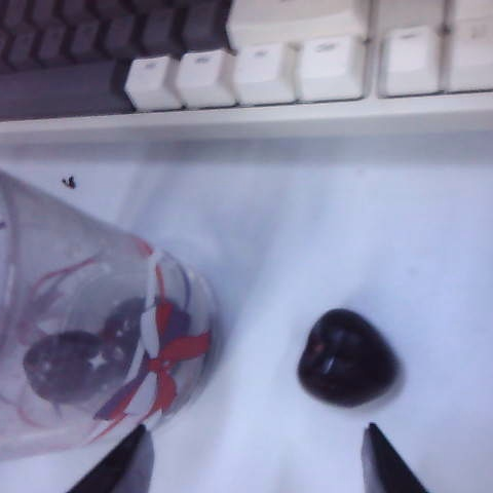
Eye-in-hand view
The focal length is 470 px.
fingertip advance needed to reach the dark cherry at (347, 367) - 3.9 cm.
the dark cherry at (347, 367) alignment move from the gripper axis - 2.2 cm to the right, 2.3 cm down.
